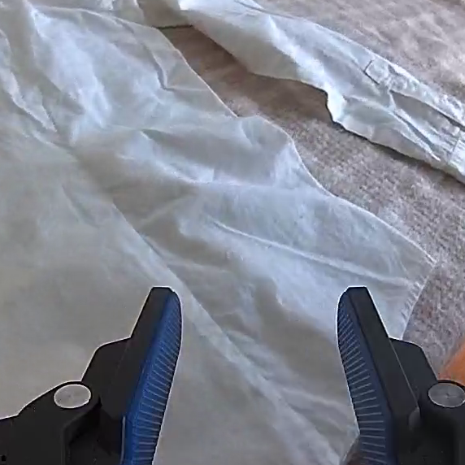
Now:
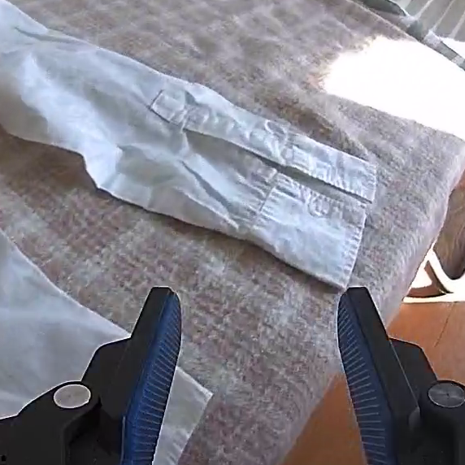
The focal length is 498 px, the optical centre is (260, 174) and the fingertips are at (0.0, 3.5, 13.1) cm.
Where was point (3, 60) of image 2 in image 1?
[250, 19]
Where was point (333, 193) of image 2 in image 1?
out of view
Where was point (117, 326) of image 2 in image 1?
[365, 210]
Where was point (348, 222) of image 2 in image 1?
out of view
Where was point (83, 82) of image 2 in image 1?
[313, 46]
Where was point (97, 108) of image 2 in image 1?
[324, 66]
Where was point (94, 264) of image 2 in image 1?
[338, 171]
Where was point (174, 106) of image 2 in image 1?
[381, 73]
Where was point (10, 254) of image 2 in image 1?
[286, 148]
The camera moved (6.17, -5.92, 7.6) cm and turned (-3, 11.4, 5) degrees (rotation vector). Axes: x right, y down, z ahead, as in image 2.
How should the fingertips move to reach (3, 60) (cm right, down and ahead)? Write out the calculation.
In image 1: (250, 19)
Lens distortion: too large to triangulate
Depth ≈ 25.3 cm
Right of the camera ≈ -14.8 cm
Down from the camera ≈ -6.6 cm
Offset = (right, down, depth) − fingertips = (-14.8, -6.6, 25.3) − (0.0, 3.5, 13.1) = (-14.8, -10.1, 12.2) cm
Is that point where the fingertips would close? no
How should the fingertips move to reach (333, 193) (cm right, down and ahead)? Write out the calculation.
In image 1: out of view, so can't triangulate
Depth ≈ 29.1 cm
Right of the camera = (x − centre x) × depth ÷ focal length = (333 − 260) × 29.1 ÷ 498 = 4.3 cm
Down from the camera = (y − centre y) × depth ÷ focal length = (193 − 174) × 29.1 ÷ 498 = 1.1 cm
Offset = (right, down, depth) − fingertips = (4.3, 1.1, 29.1) − (0.0, 3.5, 13.1) = (4.3, -2.4, 16.0) cm
Is that point where the fingertips would close? no
